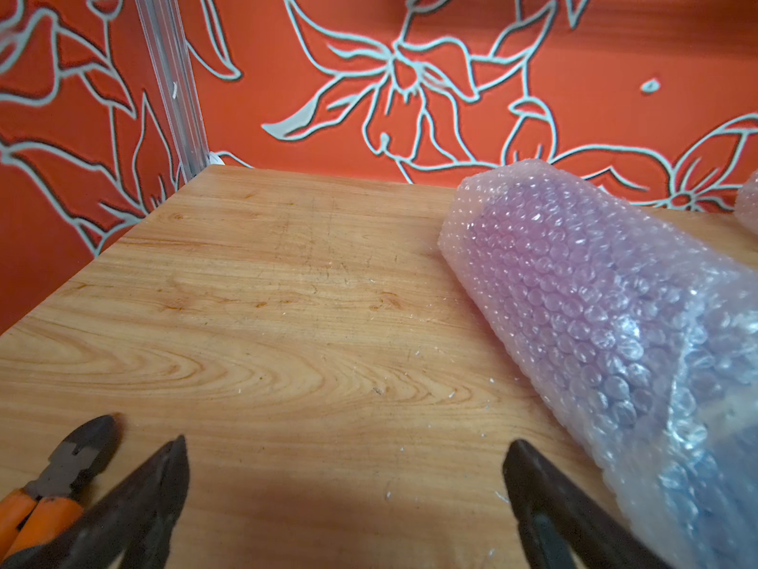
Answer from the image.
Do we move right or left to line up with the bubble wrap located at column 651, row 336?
right

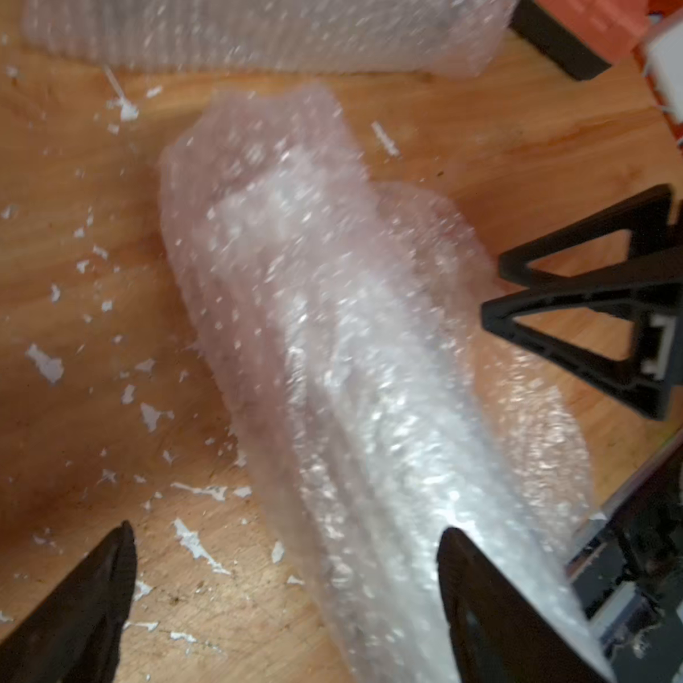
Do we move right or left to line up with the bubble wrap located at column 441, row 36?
right

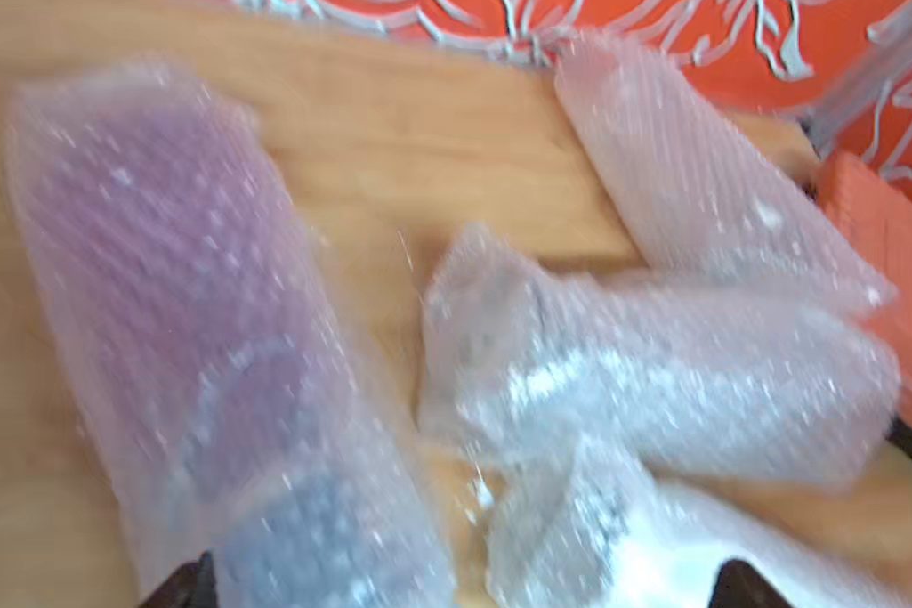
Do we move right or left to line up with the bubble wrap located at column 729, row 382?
right

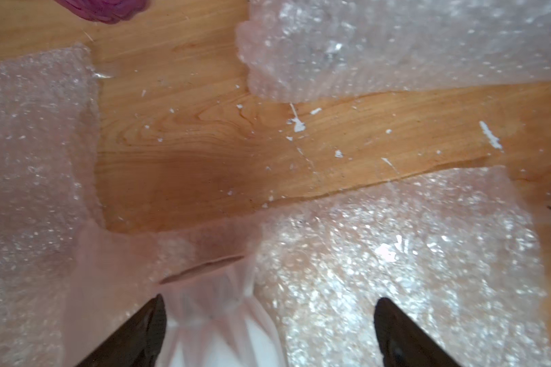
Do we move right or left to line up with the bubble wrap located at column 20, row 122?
left

